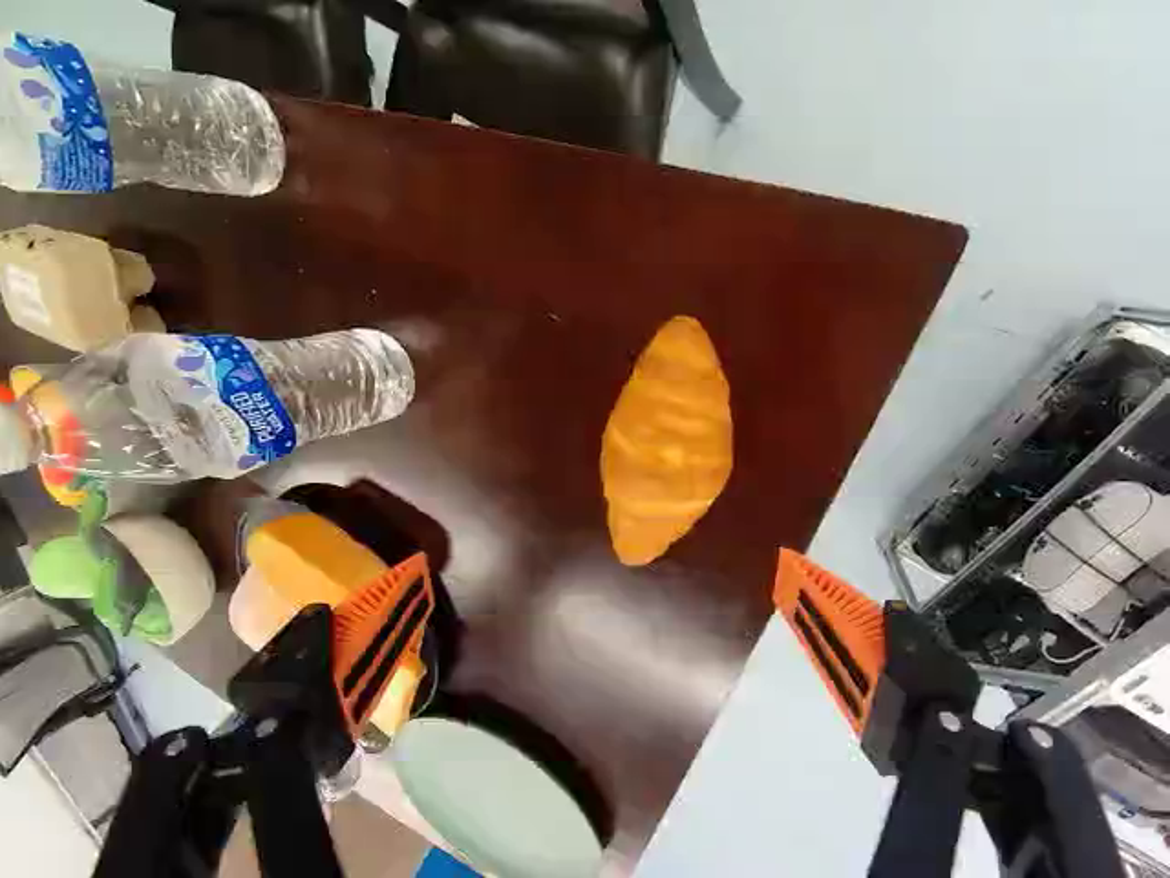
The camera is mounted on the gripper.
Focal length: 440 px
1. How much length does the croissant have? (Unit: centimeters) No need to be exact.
Around 12 centimeters
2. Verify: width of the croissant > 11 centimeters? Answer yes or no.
No
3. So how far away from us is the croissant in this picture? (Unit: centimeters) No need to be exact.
Around 21 centimeters
